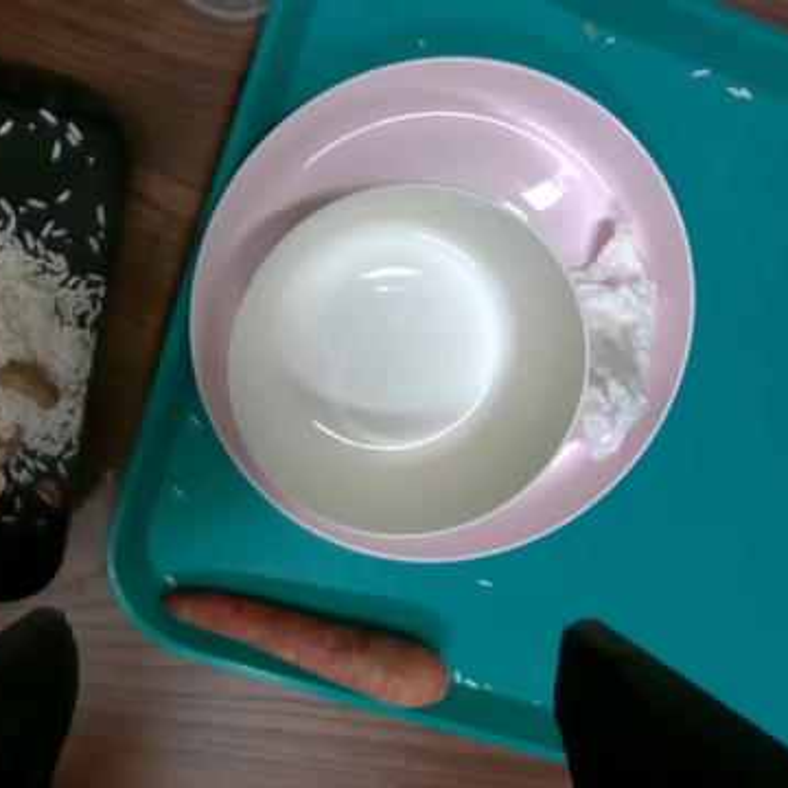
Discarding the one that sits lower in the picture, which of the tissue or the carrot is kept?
the tissue
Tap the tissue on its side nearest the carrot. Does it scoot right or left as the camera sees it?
right
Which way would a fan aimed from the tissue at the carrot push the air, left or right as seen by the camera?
left
